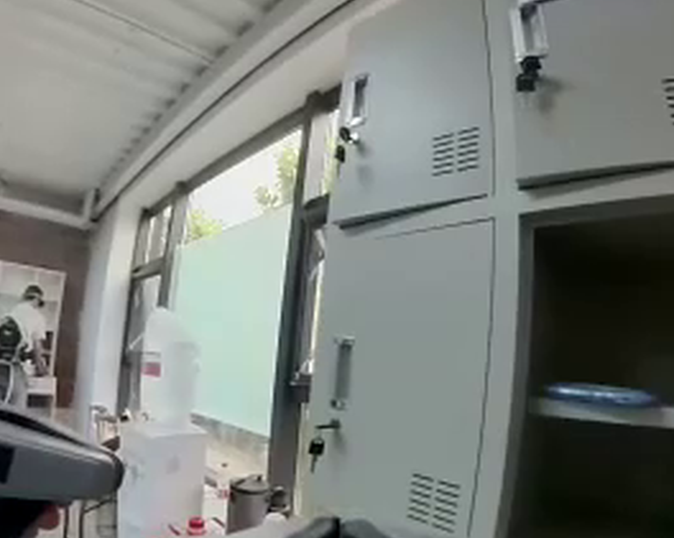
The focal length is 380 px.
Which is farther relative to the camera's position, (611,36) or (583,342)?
(583,342)

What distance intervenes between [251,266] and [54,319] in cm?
312.3

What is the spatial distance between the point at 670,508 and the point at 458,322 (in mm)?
567

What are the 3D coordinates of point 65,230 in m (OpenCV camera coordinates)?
(-3.121, -0.535, 3.961)

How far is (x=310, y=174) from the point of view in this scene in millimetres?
1872

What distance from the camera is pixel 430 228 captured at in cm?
51.2

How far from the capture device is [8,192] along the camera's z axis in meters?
3.58

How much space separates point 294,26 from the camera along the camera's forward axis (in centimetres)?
170.6

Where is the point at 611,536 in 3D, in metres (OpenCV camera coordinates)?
(0.429, 0.392, 0.429)

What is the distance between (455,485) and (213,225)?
2679 millimetres

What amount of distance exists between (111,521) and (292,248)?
2.04 metres

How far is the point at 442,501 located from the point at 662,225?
0.46 metres

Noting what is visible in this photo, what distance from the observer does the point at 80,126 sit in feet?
9.38

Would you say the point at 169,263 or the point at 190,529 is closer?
the point at 190,529

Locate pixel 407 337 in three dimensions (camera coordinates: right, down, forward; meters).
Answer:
(0.092, 0.089, 0.494)

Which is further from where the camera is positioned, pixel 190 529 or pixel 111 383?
pixel 111 383

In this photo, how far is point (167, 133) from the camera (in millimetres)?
2671

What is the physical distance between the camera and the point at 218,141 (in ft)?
8.45

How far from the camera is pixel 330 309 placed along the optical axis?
23.76 inches

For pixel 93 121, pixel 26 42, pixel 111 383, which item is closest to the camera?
pixel 26 42

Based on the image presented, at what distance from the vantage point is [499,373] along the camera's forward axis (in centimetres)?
39.7

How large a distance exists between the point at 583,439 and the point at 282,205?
1.85 meters

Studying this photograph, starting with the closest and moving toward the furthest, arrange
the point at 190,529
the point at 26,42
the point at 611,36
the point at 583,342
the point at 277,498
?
the point at 611,36 → the point at 583,342 → the point at 190,529 → the point at 277,498 → the point at 26,42
